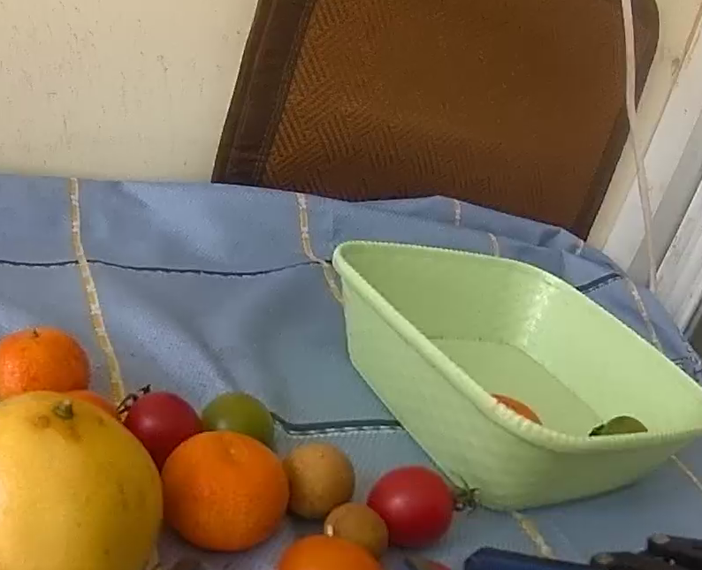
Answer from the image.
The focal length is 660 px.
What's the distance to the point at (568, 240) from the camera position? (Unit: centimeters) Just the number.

62.4

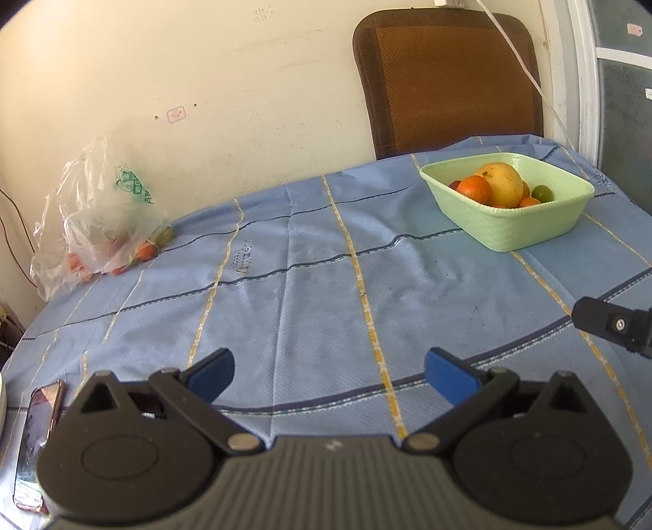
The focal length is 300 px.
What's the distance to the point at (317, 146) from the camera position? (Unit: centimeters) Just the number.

49.6

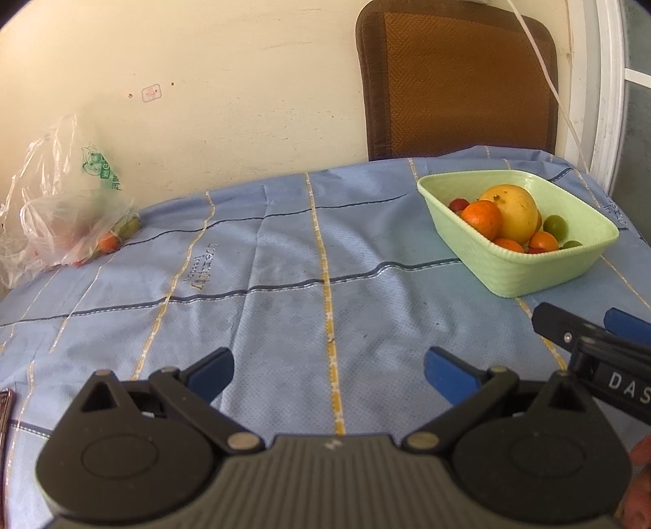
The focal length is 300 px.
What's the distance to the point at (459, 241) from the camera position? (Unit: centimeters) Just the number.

24.1

